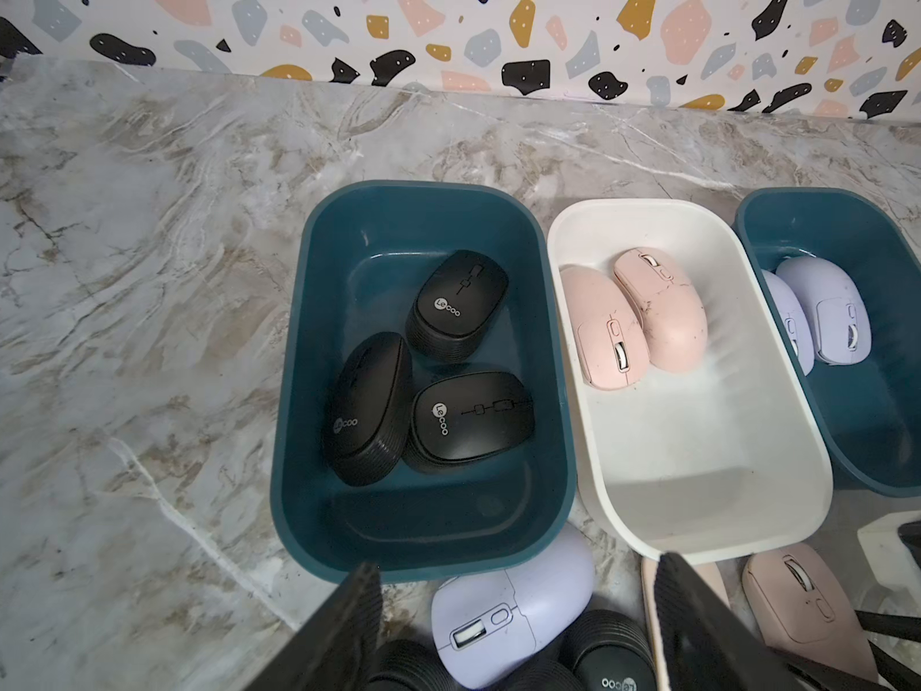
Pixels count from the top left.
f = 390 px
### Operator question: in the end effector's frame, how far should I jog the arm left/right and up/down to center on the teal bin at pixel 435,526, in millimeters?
left: 50 mm / down: 120 mm

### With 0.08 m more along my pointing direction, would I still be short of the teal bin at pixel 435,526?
yes

